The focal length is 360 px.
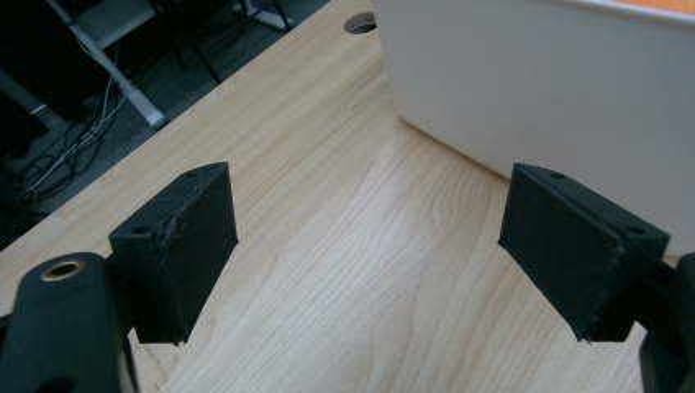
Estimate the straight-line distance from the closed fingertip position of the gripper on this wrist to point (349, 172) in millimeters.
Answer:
203

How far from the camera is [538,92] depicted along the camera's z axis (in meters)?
0.184

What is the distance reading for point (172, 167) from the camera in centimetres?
36.9

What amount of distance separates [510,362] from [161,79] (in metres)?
2.014

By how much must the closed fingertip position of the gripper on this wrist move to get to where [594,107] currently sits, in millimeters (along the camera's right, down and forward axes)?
(111, -37, 58)

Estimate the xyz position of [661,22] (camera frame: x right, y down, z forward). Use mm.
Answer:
(110, -62, 125)

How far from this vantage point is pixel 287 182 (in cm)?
32.0

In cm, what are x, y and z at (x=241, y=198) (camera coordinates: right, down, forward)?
(-9.6, 0.2, 32.1)

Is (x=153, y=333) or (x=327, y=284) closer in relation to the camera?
(x=153, y=333)

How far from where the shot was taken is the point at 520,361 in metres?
0.202

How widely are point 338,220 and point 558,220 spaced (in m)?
0.212

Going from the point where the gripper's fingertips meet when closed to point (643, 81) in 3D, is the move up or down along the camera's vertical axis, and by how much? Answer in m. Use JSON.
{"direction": "up", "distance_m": 0.042}

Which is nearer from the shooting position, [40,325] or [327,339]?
[40,325]

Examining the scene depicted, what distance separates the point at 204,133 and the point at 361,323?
0.275 metres

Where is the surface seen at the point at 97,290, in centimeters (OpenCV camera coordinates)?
(-4.3, 1.6, 6.0)

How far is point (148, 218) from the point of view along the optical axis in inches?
2.81

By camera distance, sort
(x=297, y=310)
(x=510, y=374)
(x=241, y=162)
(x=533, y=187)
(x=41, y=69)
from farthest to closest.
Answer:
(x=41, y=69) > (x=241, y=162) > (x=297, y=310) > (x=510, y=374) > (x=533, y=187)

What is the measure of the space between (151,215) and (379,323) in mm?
188

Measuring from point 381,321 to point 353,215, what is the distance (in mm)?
86

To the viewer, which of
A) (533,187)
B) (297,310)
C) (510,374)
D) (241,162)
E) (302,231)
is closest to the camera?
(533,187)

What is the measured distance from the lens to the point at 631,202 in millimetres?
186

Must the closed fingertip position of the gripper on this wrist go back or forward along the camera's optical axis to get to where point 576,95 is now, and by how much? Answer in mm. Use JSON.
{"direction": "forward", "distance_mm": 61}

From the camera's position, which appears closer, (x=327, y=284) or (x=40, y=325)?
(x=40, y=325)

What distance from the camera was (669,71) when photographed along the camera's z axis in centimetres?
13.3

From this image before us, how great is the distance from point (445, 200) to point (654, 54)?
0.513 ft

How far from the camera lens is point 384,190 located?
0.290m

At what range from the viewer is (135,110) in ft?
5.512
